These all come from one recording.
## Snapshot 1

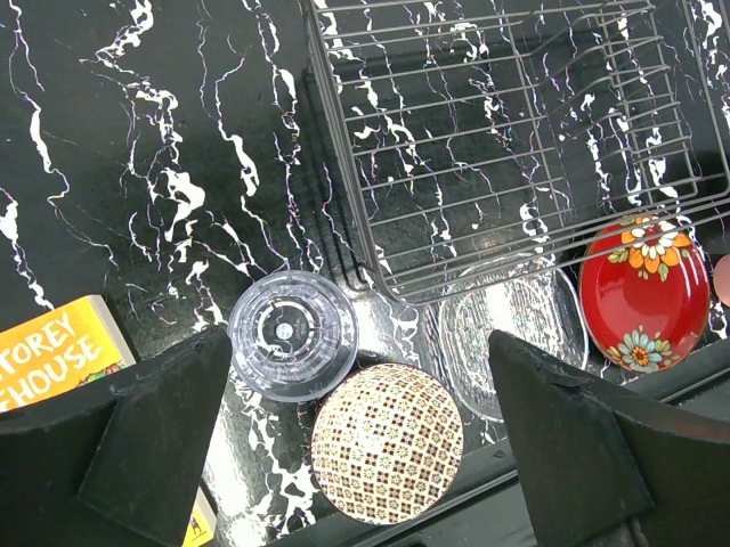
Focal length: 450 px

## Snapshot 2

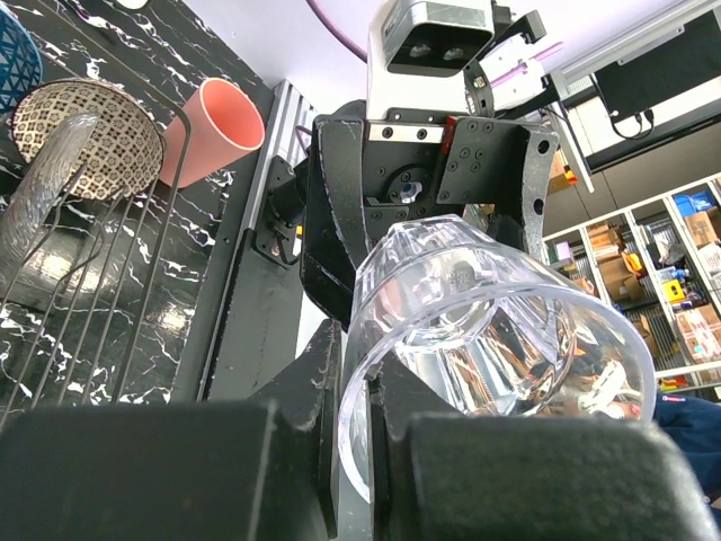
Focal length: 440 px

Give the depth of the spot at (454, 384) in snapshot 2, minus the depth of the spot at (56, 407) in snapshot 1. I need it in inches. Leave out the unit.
3

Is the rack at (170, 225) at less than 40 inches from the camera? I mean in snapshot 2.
Yes.

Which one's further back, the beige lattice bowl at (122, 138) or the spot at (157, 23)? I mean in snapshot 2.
spot at (157, 23)

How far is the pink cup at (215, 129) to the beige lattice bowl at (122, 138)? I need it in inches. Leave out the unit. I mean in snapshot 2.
4

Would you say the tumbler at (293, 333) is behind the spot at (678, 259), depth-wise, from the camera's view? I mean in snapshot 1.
No.

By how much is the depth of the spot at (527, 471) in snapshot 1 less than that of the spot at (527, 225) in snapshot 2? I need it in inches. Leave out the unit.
5

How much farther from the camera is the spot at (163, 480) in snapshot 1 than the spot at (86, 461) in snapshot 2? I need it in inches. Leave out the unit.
3

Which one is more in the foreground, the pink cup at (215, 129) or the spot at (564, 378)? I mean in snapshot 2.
spot at (564, 378)

